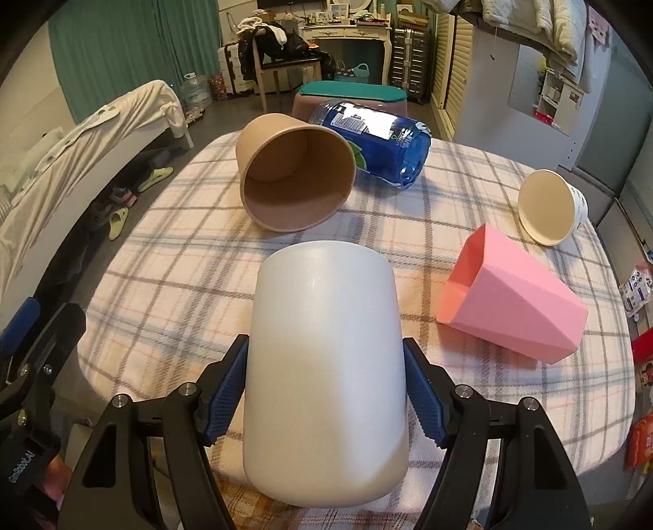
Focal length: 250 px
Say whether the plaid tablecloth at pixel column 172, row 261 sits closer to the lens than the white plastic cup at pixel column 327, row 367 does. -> no
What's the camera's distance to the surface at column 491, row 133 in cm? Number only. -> 83.6
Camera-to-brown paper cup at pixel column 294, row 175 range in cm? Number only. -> 23.9
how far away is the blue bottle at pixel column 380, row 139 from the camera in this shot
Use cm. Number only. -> 18.6
